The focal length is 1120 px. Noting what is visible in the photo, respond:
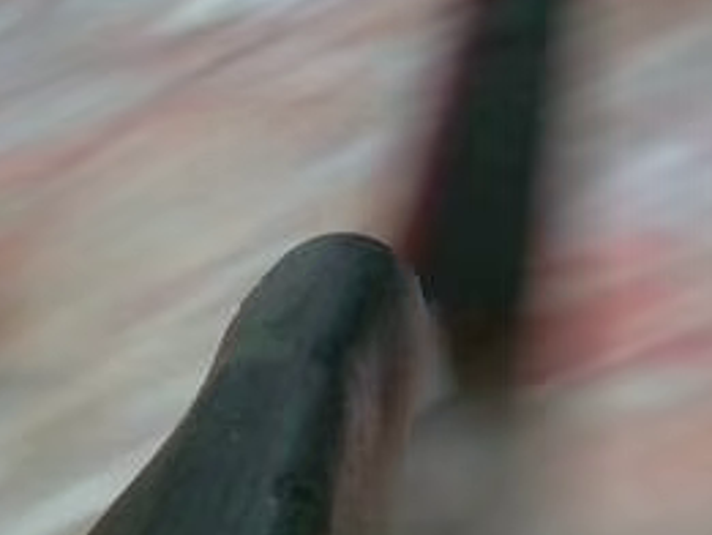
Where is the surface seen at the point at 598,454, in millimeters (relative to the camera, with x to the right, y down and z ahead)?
(62, 49, 281)

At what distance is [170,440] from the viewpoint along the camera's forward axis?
0.073 m

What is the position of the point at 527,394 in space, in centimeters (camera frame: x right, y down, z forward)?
(4.9, 3.6, 31.3)

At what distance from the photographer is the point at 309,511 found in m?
0.064

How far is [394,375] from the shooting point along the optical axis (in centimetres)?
9.3

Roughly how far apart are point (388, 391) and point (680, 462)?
0.658 ft

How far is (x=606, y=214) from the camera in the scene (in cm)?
39.5

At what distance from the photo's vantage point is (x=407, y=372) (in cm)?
10.1

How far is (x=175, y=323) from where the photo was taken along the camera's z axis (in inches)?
16.15

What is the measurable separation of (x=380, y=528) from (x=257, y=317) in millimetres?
18

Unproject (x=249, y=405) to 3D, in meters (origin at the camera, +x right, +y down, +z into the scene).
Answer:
(-0.007, 0.009, 0.073)

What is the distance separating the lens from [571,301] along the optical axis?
0.350 m

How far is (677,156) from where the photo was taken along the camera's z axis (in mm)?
421

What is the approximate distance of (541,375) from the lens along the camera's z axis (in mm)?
319
